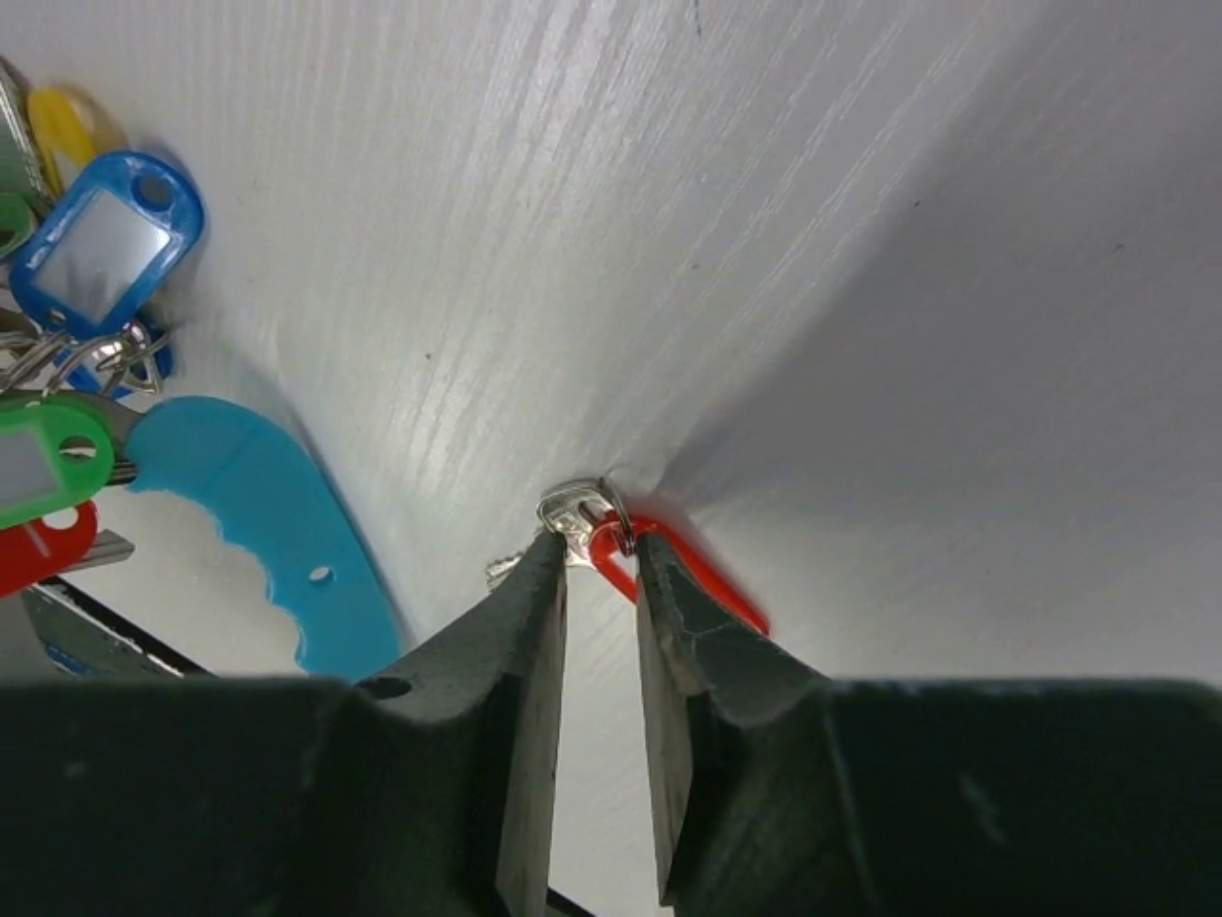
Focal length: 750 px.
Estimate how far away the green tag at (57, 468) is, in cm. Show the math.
True span ≈ 2.2 cm
Opposite edges: (57, 404), (57, 509)
Span in pixels = 509 - 404 = 105 px
Depth = focal length · true span / span in pixels = 750 · 2.2 / 105 = 15.7 cm
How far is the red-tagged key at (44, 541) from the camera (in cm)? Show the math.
True span ≈ 1.2 cm
Opposite edges: (37, 520), (55, 573)
Span in pixels = √((55 - 37)² + (573 - 520)²) = 56 px
Depth = focal length · true span / span in pixels = 750 · 1.2 / 56 = 16.1 cm
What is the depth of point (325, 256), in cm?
14.8
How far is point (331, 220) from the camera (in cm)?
14.2
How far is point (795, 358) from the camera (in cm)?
12.4
